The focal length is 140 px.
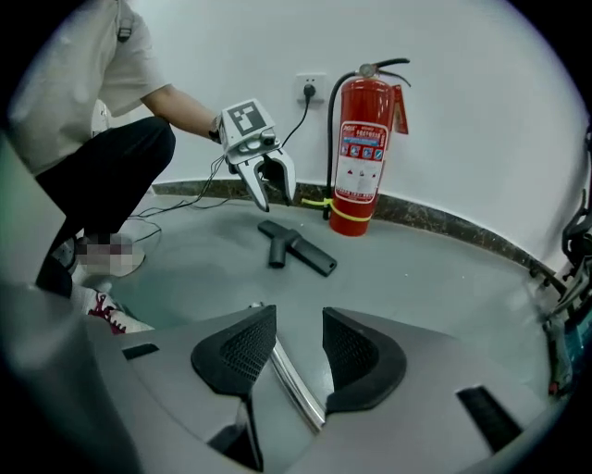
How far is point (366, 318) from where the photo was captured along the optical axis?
82mm

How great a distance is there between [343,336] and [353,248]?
0.329 metres

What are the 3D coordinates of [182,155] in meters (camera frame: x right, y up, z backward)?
(-0.602, 0.431, -0.551)

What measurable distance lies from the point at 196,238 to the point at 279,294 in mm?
340

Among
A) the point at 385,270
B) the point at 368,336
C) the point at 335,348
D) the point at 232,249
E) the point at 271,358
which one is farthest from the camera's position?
the point at 232,249

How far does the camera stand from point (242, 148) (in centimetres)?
21.6

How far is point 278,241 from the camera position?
33.7 centimetres

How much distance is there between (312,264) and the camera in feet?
1.059

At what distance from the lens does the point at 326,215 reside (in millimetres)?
482

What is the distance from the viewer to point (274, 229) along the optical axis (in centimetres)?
40.5

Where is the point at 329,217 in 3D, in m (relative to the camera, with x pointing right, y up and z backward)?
(0.112, 0.070, -0.467)

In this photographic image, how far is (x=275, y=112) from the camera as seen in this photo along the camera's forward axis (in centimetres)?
37.2

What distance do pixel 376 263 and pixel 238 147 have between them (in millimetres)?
409

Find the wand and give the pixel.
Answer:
(295, 381)

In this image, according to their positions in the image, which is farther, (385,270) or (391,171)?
(391,171)

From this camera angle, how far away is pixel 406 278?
297 millimetres

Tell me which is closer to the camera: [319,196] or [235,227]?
[235,227]

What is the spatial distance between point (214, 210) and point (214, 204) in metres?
0.068
